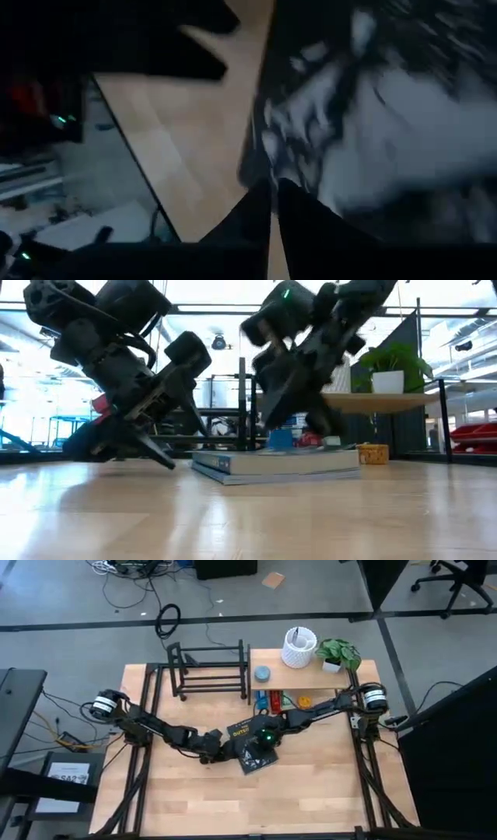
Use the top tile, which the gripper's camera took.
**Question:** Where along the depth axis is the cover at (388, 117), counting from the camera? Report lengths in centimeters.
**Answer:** 11.7 cm

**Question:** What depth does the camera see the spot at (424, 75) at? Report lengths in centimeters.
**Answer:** 10.3 cm

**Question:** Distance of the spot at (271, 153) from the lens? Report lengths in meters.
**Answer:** 0.181 m

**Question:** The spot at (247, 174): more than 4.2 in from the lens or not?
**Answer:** yes

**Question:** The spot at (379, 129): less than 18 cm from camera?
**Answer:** yes

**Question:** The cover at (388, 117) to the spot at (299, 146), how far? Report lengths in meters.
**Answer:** 0.056 m

